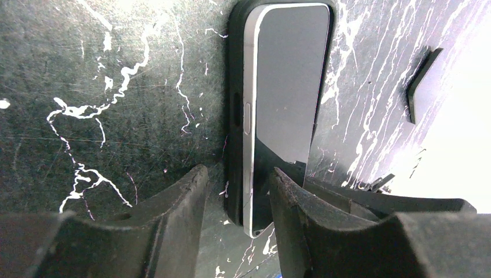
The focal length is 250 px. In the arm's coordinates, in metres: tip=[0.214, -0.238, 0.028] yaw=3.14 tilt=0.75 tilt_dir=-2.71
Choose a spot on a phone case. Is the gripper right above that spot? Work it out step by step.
Phone case: at (235, 209)
Spot straight below the gripper: (234, 169)
Gap right in the image: about 0.000 m
Gap up in the image: about -0.035 m
Image right, in the arm's axes = (cos(yaw), sin(yaw)) = (cos(3.14), sin(3.14)) = (-1.000, 0.002)
Image up, in the arm's axes = (-sin(yaw), cos(yaw)) = (-0.002, -1.000)
Move = gap right * image right + gap up * image up = 0.000 * (-1.000, 0.002) + (-0.035) * (-0.002, -1.000) = (0.000, 0.035) m
New position = tip + move = (0.214, -0.238) + (0.000, 0.035) = (0.214, -0.203) m
Length of the move = sqrt(0.000^2 + 0.035^2) = 0.035 m
Lined up (within 0.02 m)? 0.035 >= 0.02, so no
